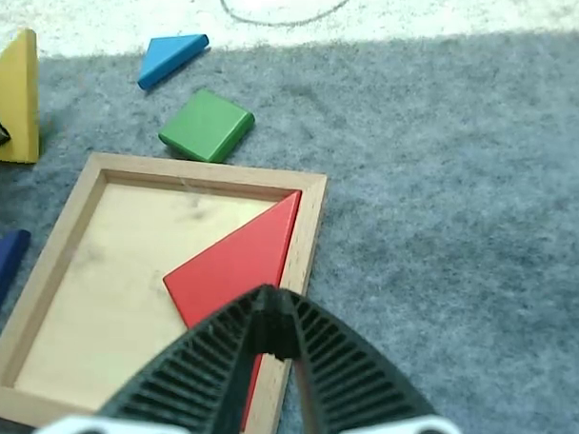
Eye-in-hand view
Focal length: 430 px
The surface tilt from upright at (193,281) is 88 deg.
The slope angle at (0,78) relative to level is 29 deg.
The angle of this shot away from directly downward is 29 deg.
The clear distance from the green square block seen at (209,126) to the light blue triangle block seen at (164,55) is 0.031 meters.
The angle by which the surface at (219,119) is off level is 0 deg.
